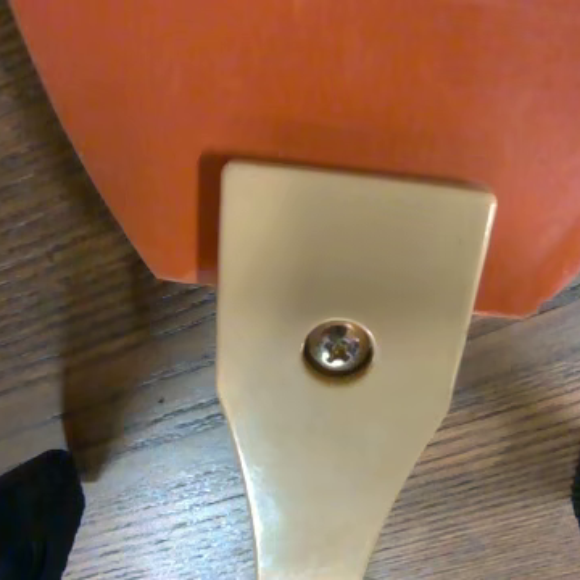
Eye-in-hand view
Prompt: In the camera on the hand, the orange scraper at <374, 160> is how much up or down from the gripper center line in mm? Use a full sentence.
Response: The vertical component of the orange scraper at <374, 160>'s offset from the gripper axis, in the wrist image, is 58 millimetres up.

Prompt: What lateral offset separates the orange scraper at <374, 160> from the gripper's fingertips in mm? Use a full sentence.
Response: Seen from the wrist camera, the orange scraper at <374, 160> is offset from the fingertips by 6 millimetres right.

